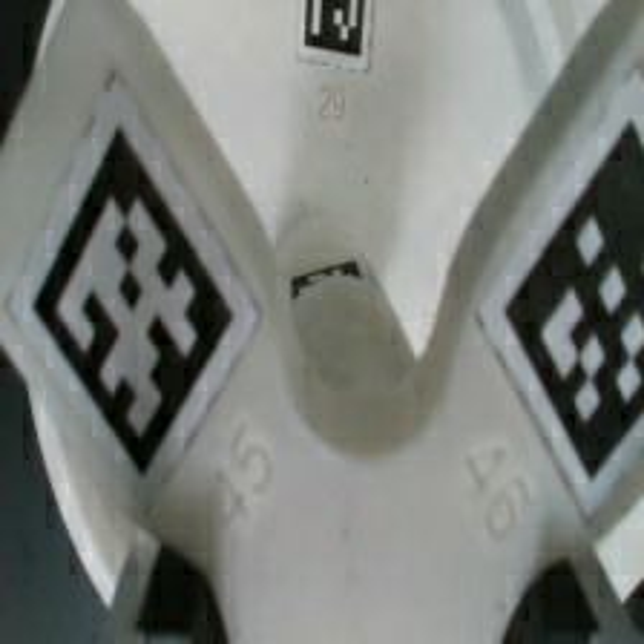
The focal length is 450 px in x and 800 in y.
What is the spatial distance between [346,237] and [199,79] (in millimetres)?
59

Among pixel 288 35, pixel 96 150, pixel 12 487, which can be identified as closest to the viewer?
pixel 96 150

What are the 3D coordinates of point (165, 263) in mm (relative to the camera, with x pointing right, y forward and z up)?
(-21, 58, 4)

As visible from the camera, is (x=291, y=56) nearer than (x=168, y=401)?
No

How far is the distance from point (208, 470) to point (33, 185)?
0.098ft

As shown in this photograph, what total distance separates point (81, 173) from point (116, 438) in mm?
20

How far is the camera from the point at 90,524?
6.63 inches

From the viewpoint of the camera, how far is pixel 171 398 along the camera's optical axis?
62 mm

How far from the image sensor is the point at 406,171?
16.8cm

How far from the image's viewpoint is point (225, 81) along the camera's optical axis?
156 millimetres

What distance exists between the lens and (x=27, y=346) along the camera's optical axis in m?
0.060

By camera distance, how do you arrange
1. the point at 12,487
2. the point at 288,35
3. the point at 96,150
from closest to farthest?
the point at 96,150
the point at 288,35
the point at 12,487

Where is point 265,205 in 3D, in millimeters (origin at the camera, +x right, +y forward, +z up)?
(-22, 165, 23)

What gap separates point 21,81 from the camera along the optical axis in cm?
15.3

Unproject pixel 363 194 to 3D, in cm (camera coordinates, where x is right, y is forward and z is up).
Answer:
(1.4, 16.8, 2.6)

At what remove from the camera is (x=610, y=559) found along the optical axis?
0.582ft

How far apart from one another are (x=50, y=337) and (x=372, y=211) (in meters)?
0.124

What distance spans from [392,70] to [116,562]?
0.145m

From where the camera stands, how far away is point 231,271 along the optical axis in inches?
2.30

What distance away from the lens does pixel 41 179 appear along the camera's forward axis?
0.185ft

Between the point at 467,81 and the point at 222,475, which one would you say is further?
the point at 467,81

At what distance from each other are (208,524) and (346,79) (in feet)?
0.383

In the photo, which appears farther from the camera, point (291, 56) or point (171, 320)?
point (291, 56)
